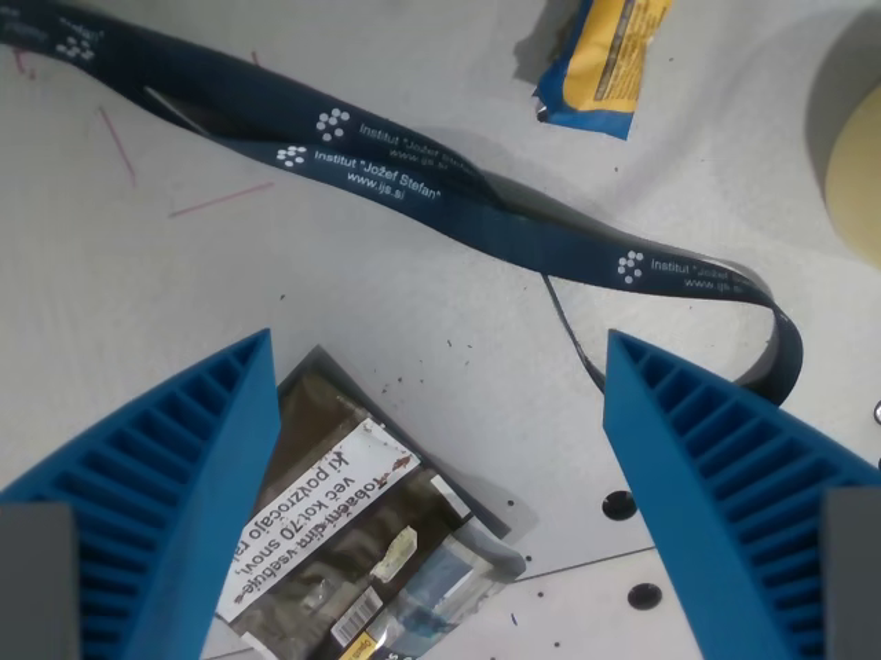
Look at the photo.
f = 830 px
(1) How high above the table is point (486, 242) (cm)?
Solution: It's 1.7 cm up.
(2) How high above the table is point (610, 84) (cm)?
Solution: Its height is 3.2 cm.
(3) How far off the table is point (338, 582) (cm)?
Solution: It's 1.6 cm up.
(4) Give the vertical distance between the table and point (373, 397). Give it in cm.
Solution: It's 0.0 cm up.
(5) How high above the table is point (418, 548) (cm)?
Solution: Its height is 2.1 cm.
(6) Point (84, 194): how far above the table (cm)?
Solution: Its height is 0.0 cm.
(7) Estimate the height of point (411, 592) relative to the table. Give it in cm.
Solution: It's 2.9 cm up.
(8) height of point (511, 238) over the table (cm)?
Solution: It's 1.9 cm up.
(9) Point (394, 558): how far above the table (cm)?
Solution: It's 1.9 cm up.
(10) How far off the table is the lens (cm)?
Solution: It's 34.2 cm up.
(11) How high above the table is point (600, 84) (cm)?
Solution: It's 3.1 cm up.
